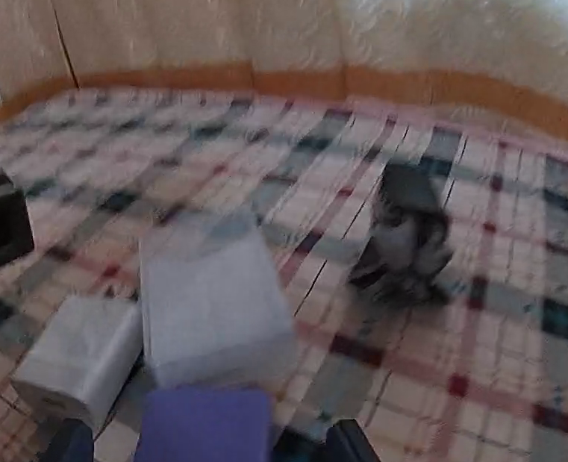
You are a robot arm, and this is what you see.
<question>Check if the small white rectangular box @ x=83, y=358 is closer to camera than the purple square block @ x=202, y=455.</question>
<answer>no</answer>
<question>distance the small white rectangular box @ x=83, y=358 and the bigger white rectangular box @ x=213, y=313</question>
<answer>5.0cm</answer>
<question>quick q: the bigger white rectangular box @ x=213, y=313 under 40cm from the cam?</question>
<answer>yes</answer>
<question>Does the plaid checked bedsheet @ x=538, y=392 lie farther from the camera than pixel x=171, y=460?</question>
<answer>yes</answer>
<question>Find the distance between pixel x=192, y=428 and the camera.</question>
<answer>12.4cm</answer>
